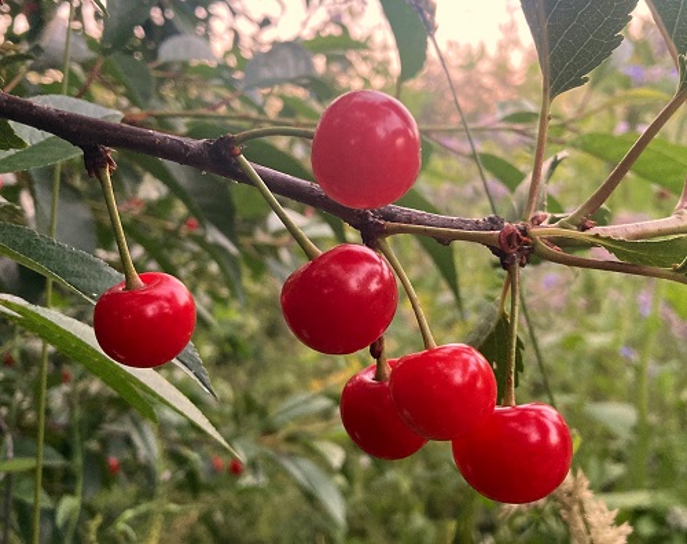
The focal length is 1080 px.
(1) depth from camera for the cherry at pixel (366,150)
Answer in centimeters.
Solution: 17 cm
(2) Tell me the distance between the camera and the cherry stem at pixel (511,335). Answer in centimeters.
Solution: 20 cm
